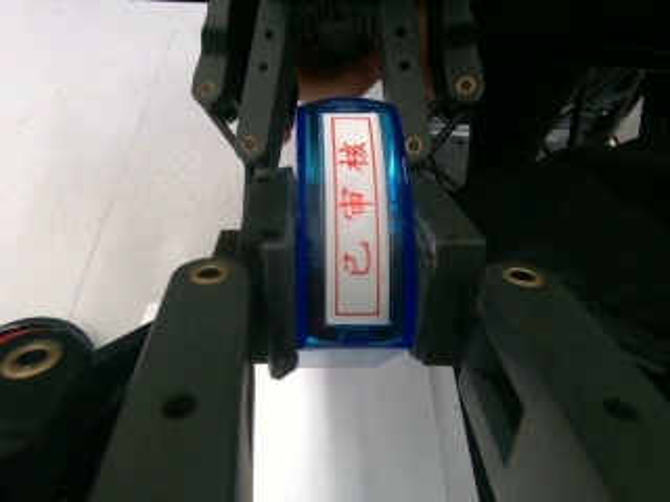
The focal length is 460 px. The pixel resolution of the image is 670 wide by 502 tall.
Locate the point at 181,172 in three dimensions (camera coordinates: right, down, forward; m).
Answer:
(-0.104, -0.053, 0.301)

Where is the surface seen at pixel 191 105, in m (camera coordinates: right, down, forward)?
(-0.111, -0.112, 0.345)

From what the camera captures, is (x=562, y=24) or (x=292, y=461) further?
(x=562, y=24)

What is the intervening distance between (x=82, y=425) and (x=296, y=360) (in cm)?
4.6

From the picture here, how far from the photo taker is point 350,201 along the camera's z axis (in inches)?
3.91

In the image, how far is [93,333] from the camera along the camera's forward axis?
22.5 cm

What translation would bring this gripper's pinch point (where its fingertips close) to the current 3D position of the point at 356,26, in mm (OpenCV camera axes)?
(9, -80, 63)

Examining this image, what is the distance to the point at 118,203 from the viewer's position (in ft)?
0.91

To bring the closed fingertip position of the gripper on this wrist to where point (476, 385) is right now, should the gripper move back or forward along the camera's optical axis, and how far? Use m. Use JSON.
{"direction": "back", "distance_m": 0.023}

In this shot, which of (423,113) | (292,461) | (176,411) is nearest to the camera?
(176,411)

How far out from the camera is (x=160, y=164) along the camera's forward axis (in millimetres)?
303

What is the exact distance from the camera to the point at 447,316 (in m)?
0.09

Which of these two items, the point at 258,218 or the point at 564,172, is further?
the point at 564,172

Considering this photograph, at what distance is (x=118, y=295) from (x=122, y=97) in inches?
7.27

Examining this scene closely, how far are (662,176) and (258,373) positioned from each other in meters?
0.26

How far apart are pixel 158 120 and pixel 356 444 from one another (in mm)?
265

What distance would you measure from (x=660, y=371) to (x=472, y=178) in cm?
29.8

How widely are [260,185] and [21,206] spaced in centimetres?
24.1

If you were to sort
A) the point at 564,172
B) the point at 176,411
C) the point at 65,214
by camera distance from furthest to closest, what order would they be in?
the point at 564,172
the point at 65,214
the point at 176,411

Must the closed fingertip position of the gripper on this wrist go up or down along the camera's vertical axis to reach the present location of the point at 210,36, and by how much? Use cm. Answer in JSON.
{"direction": "up", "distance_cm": 6.5}

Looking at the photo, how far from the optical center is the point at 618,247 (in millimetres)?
281

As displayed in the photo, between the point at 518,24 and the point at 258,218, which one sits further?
the point at 518,24

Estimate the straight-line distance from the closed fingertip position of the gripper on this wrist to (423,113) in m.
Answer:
0.06

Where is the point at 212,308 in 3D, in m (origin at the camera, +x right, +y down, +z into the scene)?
(-0.019, 0.009, 0.070)

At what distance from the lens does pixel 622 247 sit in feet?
0.92

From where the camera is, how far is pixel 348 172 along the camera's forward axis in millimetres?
101

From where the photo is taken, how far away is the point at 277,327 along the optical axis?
91 millimetres
